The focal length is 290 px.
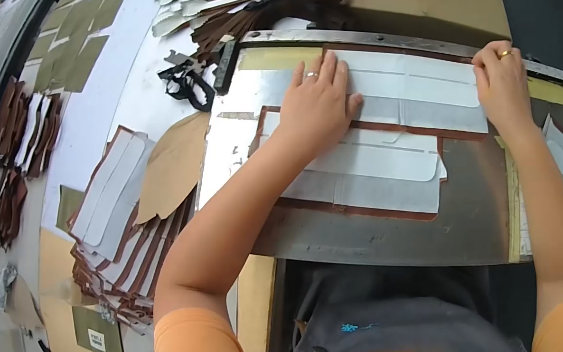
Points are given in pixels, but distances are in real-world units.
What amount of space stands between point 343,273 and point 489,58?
1.298ft

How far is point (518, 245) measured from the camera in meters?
0.271

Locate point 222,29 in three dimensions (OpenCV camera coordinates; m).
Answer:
(-0.131, -0.292, 0.533)

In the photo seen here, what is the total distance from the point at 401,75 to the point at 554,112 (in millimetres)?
260

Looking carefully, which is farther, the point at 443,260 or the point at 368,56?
the point at 368,56

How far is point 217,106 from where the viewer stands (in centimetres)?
39.1

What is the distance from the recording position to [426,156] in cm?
31.7

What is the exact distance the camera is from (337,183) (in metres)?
0.333

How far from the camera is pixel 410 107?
33.6 centimetres

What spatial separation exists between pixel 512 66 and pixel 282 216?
1.100 feet

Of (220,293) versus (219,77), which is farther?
(219,77)

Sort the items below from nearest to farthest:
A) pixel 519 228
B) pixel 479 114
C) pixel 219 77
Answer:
pixel 519 228 → pixel 479 114 → pixel 219 77

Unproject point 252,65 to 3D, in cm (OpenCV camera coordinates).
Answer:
(-4.7, -15.5, 39.5)

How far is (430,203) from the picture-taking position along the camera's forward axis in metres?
0.307

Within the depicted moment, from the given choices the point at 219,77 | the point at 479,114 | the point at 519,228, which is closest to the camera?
the point at 519,228

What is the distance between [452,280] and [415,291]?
8.1 centimetres

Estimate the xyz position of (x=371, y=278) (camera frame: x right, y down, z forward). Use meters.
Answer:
(0.144, 0.172, 0.448)

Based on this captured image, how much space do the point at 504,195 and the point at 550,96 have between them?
0.200 meters

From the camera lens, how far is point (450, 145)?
1.033ft

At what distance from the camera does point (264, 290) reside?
441 mm

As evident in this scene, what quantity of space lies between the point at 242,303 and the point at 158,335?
0.238 metres

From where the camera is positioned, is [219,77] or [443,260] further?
[219,77]

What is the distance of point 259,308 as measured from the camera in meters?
0.436
